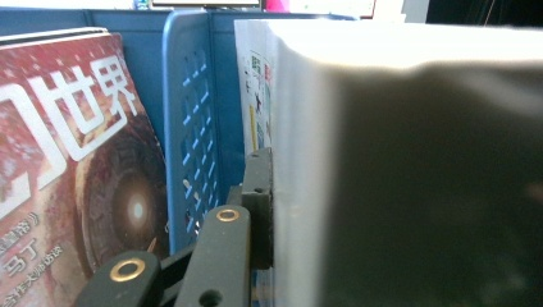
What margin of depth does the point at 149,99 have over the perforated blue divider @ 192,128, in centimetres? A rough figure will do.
Around 6cm.
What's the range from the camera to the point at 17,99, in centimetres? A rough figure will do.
Around 11cm.
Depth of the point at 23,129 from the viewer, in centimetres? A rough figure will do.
Around 11cm.
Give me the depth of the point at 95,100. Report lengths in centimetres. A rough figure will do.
Around 15cm.
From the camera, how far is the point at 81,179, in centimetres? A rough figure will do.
Around 13cm.
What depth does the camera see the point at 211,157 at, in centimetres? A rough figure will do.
Around 20cm.
